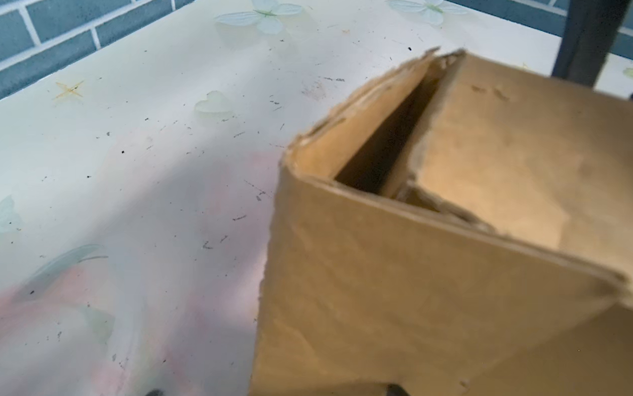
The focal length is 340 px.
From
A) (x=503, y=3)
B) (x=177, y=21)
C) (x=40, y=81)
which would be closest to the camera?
(x=40, y=81)

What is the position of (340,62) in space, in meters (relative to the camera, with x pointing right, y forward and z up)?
(0.023, 0.393, 0.142)

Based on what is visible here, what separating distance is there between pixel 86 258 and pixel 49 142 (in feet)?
0.395

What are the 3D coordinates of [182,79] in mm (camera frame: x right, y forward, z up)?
(-139, 332, 112)

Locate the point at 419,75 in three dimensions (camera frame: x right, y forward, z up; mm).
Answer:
(26, 93, 29)

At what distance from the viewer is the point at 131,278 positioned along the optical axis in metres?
0.201

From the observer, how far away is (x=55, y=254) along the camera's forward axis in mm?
201

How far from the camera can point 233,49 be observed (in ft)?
1.240

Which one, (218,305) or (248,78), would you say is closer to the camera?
(218,305)

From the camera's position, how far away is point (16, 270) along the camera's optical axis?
0.190 meters

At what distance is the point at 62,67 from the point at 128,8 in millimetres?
105

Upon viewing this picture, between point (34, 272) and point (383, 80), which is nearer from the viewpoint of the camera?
point (383, 80)

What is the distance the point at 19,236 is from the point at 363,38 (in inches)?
15.75

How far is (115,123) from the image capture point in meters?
0.281

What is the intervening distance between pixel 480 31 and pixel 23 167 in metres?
0.539

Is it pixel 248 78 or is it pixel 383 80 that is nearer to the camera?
pixel 383 80

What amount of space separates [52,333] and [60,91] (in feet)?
0.735

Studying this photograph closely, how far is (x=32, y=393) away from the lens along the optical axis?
15.5 cm

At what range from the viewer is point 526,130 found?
0.263 feet

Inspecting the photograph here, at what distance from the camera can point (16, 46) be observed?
297 mm

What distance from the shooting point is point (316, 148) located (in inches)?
2.40

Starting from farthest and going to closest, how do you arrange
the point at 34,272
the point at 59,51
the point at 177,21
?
the point at 177,21
the point at 59,51
the point at 34,272

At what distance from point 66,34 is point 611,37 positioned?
1.435 ft
